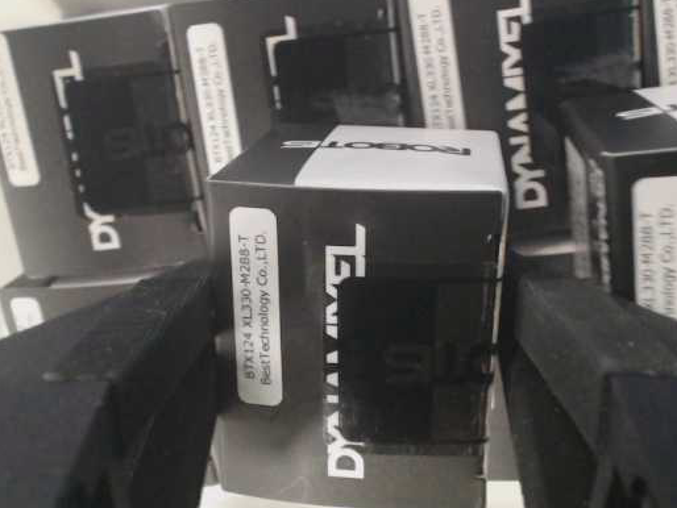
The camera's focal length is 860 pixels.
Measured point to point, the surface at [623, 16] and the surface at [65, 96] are 11.9 centimetres apart.
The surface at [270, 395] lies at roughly 14.7 centimetres from the camera.
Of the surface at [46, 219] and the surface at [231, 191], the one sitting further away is the surface at [46, 219].
